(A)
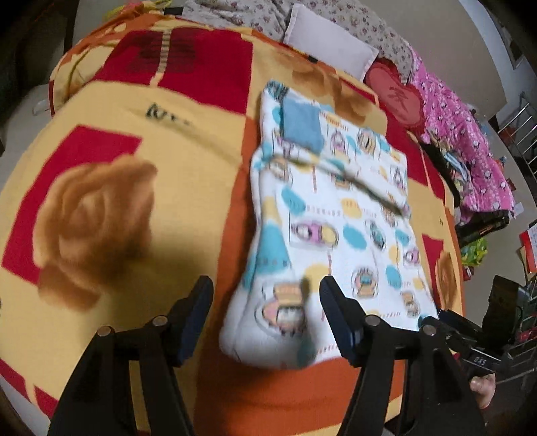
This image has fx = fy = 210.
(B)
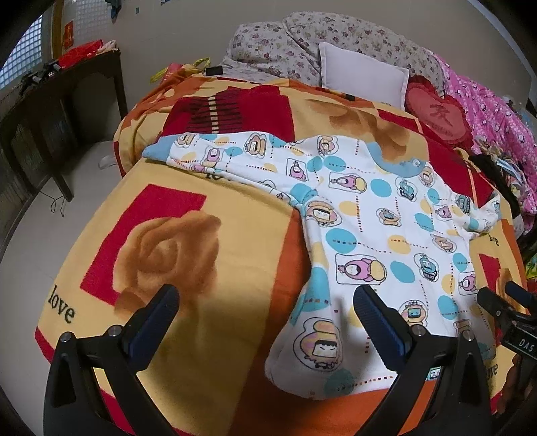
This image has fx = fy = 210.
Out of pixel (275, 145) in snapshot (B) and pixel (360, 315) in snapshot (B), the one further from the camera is pixel (275, 145) in snapshot (B).
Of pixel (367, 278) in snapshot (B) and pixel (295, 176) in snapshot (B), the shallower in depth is pixel (367, 278) in snapshot (B).
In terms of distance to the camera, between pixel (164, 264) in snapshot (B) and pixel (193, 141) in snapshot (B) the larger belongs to pixel (193, 141) in snapshot (B).
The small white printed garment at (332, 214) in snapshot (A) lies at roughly 18.0cm from the camera.
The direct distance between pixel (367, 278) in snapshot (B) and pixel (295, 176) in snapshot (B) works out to 14.2cm.
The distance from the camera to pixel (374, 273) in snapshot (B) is 15.2cm.
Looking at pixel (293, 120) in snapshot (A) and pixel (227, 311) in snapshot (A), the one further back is pixel (293, 120) in snapshot (A).
